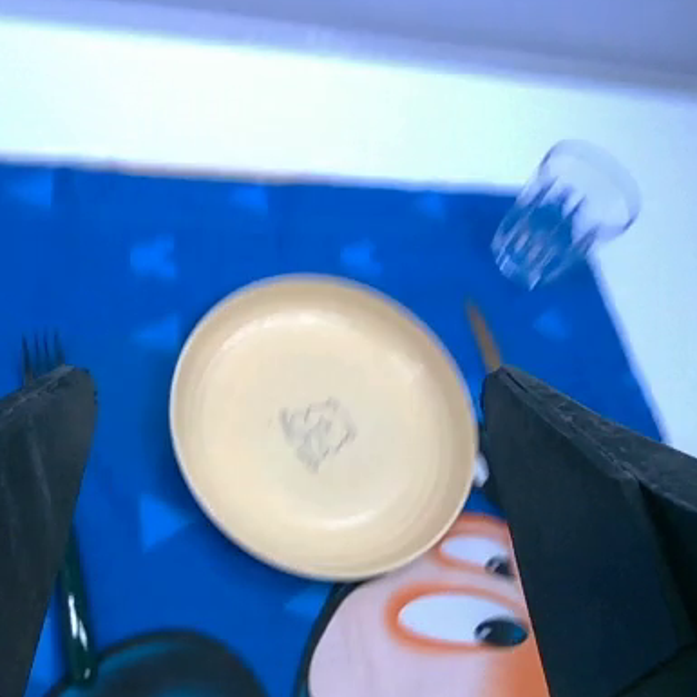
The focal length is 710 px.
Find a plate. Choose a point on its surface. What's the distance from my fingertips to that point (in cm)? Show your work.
Where the fingertips would meet: pixel (288, 379), depth ~ 14.9 cm
Plate: pixel (324, 424), depth ~ 45.9 cm
Ahead = object depth - fingertip depth = 45.9 - 14.9 = 31.0 cm
Right of the fingertips ~ 1.1 cm
Down from the fingertips ~ 6.3 cm
Straight-line distance = sqrt(ahead**2 + right**2 + down**2) = sqrt(31.0**2 + 1.1**2 + 6.3**2) = 31.7 cm
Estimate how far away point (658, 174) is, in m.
0.728
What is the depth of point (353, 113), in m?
0.628
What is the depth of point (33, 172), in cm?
49.1
